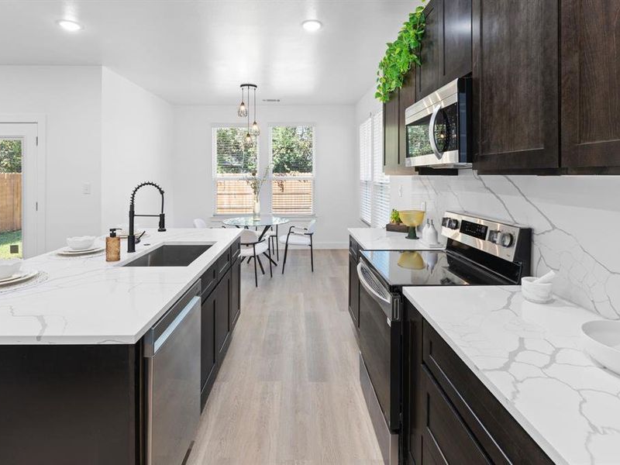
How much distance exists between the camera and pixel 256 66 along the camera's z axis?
16.4ft

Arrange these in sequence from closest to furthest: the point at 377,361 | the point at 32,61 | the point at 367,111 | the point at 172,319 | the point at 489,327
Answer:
the point at 489,327
the point at 172,319
the point at 377,361
the point at 32,61
the point at 367,111

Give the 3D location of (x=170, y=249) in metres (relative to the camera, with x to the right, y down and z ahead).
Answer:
(-0.98, 0.12, 2.96)

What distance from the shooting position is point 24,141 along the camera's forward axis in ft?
16.2

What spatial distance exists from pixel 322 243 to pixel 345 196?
98 cm

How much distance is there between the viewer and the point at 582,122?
1.05m

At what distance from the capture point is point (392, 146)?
306 cm

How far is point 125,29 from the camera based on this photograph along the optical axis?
376 centimetres

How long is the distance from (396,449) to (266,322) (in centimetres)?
222

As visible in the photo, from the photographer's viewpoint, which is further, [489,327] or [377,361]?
[377,361]

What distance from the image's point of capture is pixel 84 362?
127 centimetres

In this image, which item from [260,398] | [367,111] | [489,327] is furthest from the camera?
[367,111]

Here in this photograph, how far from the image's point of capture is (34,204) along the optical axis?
16.3 feet

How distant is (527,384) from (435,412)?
0.54m

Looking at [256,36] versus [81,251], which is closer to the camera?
[81,251]

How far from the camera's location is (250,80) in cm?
576

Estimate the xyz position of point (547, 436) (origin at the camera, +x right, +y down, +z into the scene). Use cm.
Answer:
(41, 35, 74)

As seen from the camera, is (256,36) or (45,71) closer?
(256,36)

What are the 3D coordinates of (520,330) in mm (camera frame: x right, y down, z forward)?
(609, 284, 1246)

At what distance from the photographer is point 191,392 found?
1.88 meters

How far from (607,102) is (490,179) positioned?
4.19 feet

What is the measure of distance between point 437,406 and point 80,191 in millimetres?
4861

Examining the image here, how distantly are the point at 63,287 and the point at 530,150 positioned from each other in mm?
1782
